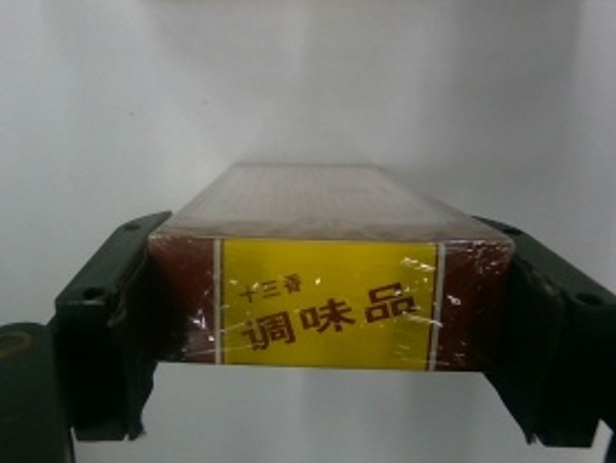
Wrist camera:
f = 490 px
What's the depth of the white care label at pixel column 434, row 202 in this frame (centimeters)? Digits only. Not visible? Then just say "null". null
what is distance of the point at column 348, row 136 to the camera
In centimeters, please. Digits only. 19.6
